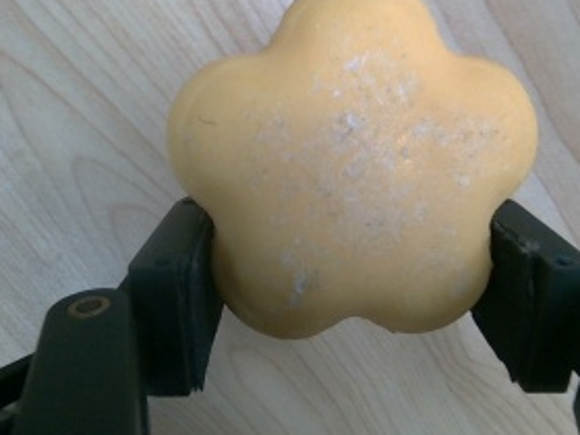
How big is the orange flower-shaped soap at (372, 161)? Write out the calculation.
Real span ≈ 5.8 cm
Edge pixels: (216, 279), (497, 67)
Apparent span = sqrt((497 - 216)^2 + (279 - 67)^2) = 352 px
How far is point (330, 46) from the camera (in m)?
0.064
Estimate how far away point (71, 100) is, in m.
0.111
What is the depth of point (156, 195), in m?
0.118
